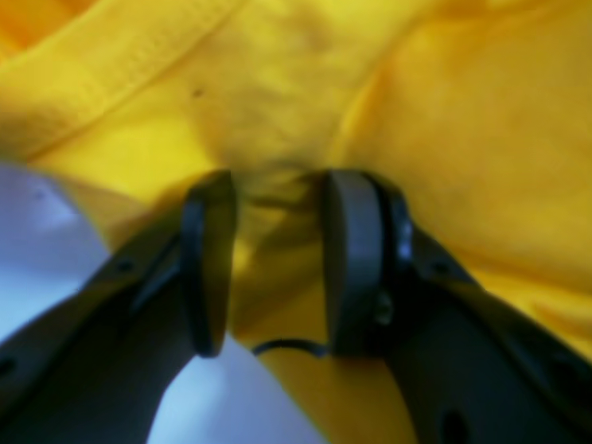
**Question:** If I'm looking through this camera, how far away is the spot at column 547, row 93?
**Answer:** approximately 11.4 cm

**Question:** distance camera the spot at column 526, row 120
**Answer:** approximately 11.3 cm

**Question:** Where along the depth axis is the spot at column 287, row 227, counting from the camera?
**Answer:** approximately 11.5 cm

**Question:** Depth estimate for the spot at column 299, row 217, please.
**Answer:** approximately 11.5 cm

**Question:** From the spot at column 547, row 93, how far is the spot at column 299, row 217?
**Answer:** approximately 7.3 cm

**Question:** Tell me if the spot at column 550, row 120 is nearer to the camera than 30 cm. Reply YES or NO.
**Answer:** YES

